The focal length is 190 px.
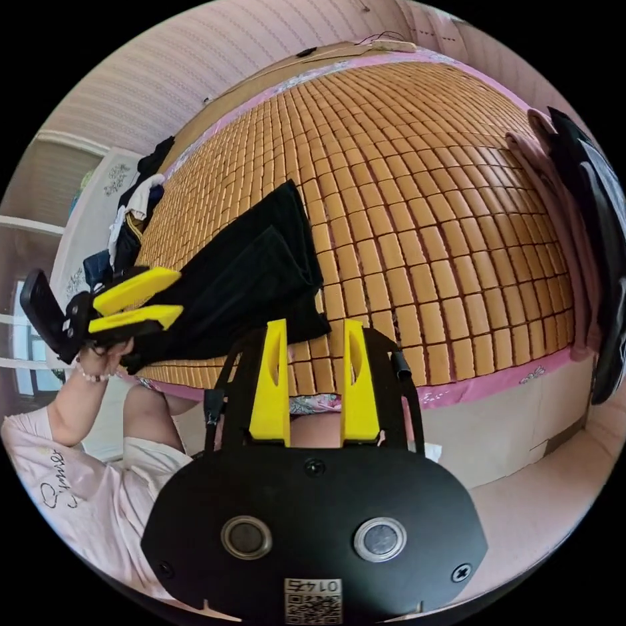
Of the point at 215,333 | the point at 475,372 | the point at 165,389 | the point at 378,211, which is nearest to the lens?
the point at 475,372

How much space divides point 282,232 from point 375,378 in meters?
0.223

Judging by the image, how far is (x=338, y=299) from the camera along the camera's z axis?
20.2cm

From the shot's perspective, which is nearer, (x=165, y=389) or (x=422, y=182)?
(x=422, y=182)

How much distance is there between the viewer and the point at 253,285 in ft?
0.805

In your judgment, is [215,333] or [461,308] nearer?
[461,308]

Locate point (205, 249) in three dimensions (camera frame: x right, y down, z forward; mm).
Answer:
(-199, -119, 304)

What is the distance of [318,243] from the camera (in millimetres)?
218

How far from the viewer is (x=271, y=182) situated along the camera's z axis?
0.870 ft

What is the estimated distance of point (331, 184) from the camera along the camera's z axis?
0.721 feet

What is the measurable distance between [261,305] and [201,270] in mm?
169

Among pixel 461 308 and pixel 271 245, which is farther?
pixel 271 245

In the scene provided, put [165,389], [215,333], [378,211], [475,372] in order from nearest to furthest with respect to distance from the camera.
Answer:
[475,372], [378,211], [215,333], [165,389]

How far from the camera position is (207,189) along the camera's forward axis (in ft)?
1.199

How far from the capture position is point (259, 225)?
25.7 centimetres

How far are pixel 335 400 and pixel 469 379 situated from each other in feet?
0.487

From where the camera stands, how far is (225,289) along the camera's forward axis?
0.879ft

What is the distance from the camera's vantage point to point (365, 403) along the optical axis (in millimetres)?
67

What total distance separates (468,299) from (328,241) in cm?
16.5

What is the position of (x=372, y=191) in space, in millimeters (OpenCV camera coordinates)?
(73, -150, 198)

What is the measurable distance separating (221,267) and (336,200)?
7.95 inches

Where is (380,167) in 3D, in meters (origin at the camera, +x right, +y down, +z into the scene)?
(0.089, -0.194, 0.195)

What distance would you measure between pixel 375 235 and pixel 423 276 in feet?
0.226
